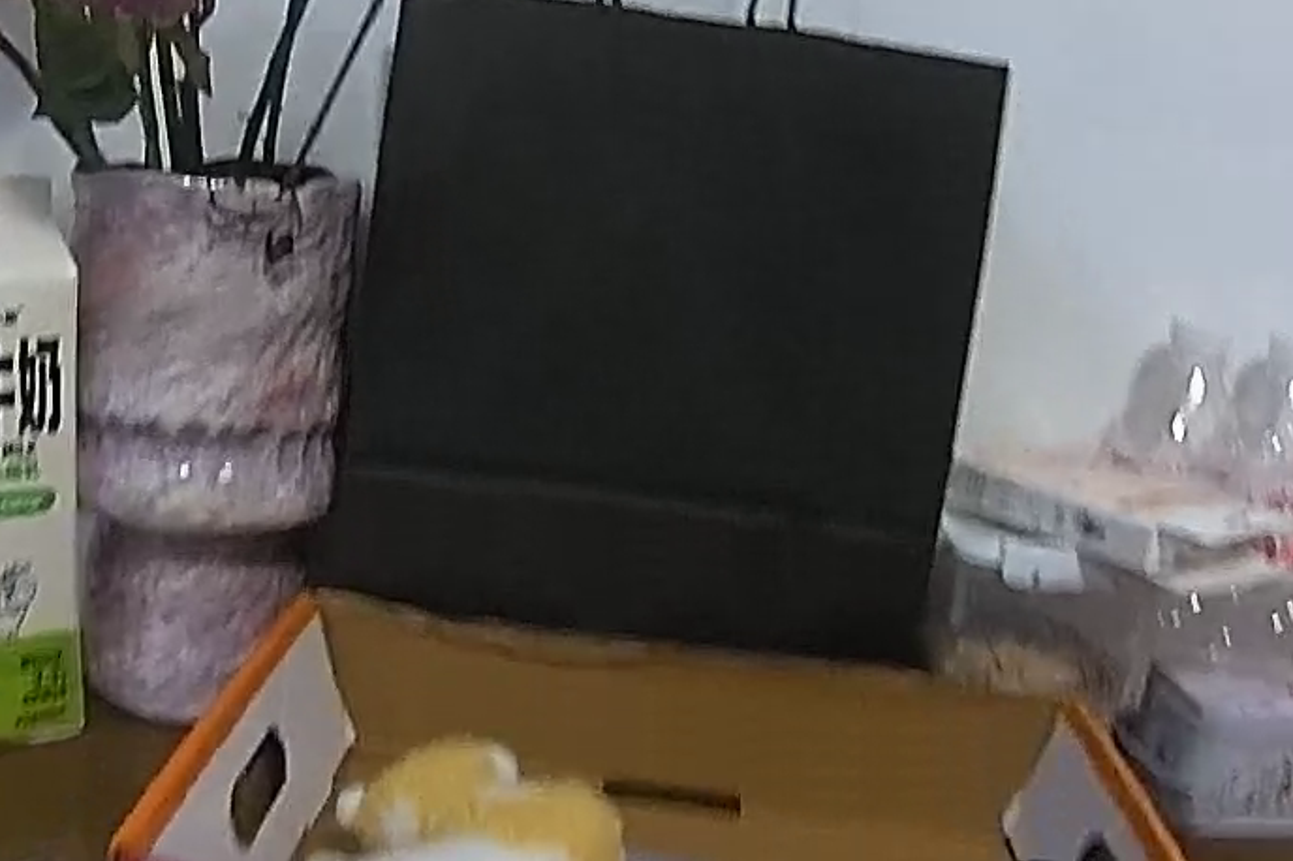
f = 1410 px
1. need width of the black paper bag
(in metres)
0.249
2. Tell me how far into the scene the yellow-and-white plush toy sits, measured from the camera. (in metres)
0.432
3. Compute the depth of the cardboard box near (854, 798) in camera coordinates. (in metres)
0.580
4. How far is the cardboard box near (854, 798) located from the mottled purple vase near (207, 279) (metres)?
0.342
